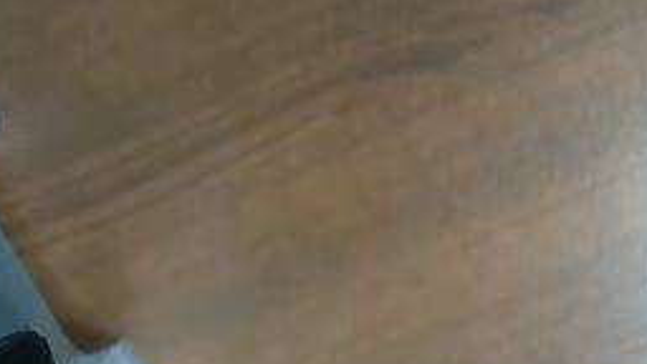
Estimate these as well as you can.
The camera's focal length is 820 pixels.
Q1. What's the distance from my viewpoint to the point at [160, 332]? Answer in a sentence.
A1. The scene depth at the point at [160, 332] is 367 mm.

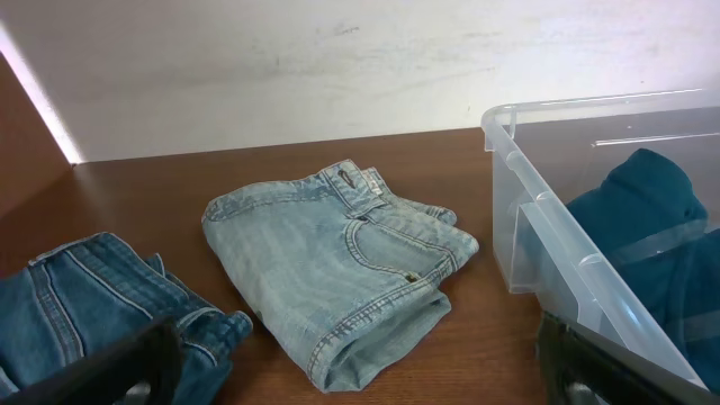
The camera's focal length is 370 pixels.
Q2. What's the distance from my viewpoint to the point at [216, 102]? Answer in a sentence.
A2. The scene depth at the point at [216, 102] is 596 mm.

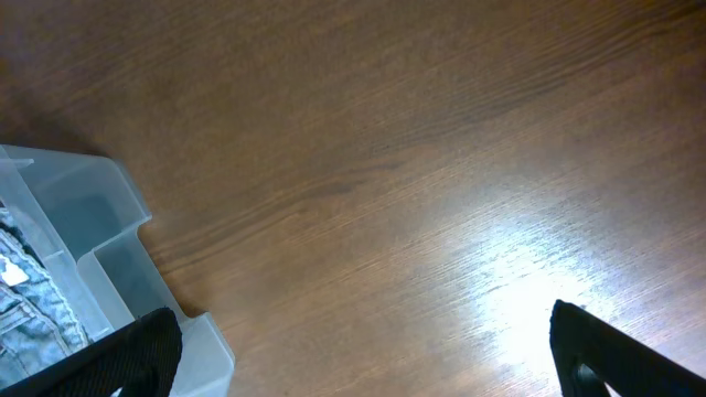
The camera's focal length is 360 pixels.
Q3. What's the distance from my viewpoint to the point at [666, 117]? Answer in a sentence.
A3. The scene depth at the point at [666, 117] is 334 mm.

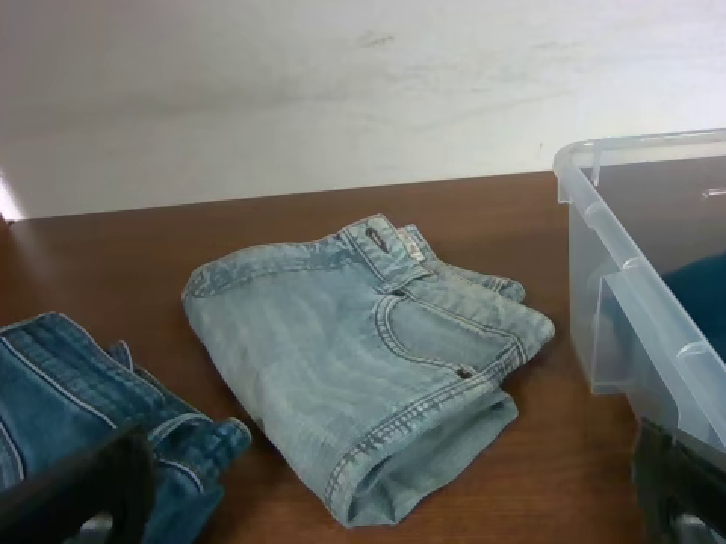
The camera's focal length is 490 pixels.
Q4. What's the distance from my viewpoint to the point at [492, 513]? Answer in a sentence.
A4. The scene depth at the point at [492, 513] is 251 mm.

